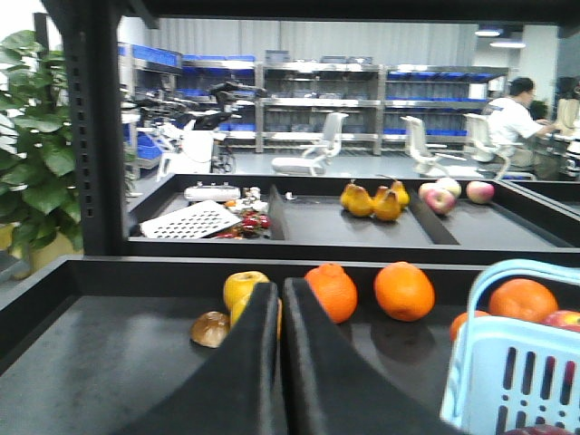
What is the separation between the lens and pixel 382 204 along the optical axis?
1.278 meters

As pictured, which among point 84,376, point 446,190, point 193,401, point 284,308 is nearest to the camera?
point 193,401

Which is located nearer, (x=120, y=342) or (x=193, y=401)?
(x=193, y=401)

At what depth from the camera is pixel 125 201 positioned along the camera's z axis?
0.855 m

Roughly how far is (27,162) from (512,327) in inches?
84.02

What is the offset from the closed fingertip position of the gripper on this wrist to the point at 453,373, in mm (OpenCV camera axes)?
(137, 109, 238)

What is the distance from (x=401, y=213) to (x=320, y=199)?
0.278m

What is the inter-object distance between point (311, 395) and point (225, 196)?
4.334ft

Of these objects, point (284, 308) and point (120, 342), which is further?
point (120, 342)

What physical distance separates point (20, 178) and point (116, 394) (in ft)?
5.757

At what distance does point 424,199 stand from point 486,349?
41.12 inches

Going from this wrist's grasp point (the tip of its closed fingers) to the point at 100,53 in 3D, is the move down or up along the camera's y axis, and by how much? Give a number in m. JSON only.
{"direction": "up", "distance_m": 0.272}

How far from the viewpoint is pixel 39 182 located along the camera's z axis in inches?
79.84

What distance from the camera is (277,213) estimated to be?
4.006 ft

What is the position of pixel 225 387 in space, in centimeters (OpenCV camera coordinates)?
(-0.8, 2.9, 7.0)

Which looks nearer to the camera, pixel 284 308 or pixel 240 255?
pixel 284 308

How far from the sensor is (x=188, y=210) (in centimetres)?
119.9

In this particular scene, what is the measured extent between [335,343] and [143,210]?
117.6cm

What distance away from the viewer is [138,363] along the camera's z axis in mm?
609

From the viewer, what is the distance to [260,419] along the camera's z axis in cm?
6.1

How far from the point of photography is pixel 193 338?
66.2cm

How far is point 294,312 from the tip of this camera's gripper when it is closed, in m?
0.025

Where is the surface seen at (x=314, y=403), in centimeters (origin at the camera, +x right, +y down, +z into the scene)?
(0.5, 3.0, 6.5)

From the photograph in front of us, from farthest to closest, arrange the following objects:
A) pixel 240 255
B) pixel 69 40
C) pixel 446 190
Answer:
pixel 446 190 → pixel 240 255 → pixel 69 40

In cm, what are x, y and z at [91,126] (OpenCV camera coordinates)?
(-32.0, -12.2, 77.0)

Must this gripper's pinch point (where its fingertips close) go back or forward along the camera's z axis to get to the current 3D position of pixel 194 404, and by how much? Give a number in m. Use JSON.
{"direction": "back", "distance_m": 0.056}

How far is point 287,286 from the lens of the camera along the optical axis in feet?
0.371
